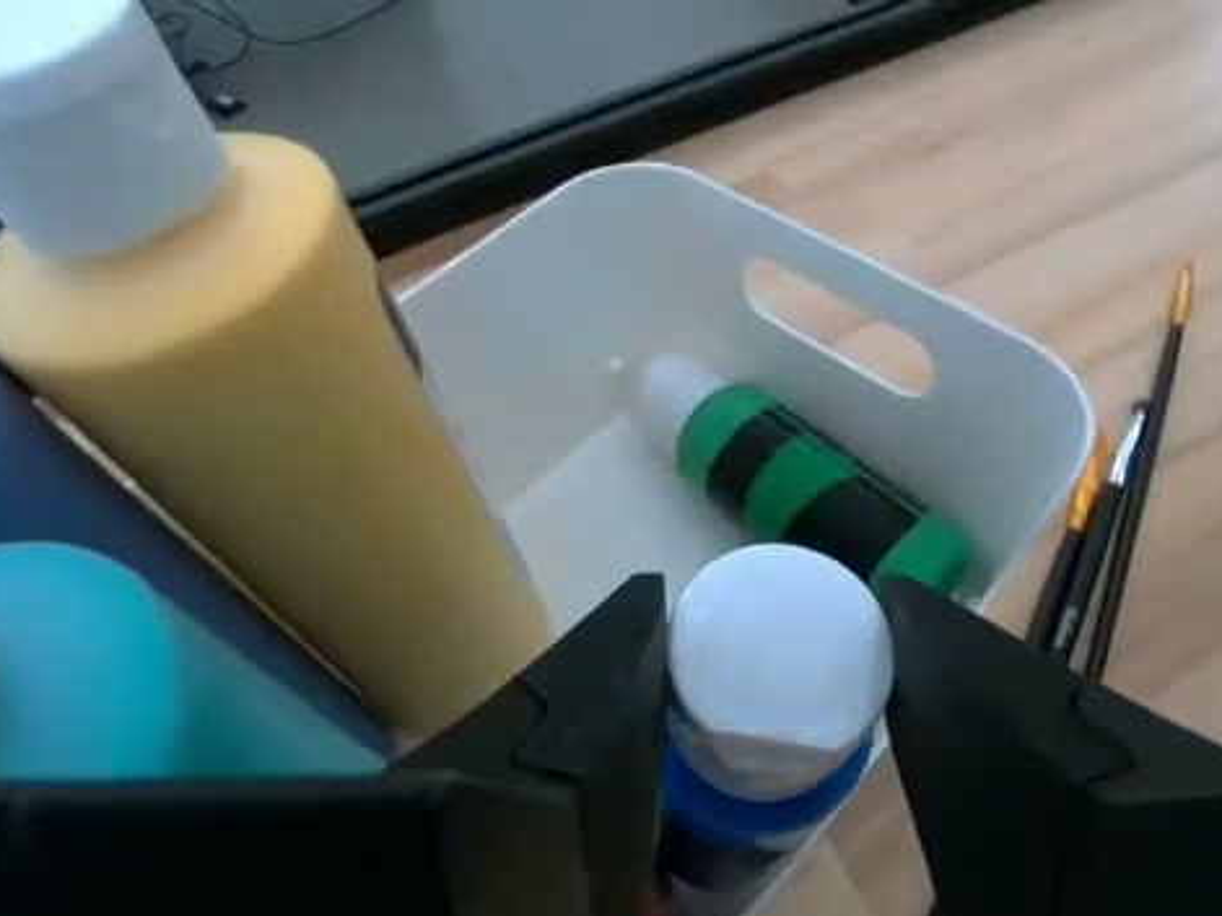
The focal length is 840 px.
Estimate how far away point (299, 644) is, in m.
0.161
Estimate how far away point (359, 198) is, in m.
0.319
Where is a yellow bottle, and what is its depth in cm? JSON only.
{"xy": [182, 310], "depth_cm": 10.1}
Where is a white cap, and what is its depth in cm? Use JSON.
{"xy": [37, 89], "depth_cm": 8.7}
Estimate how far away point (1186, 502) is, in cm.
23.7
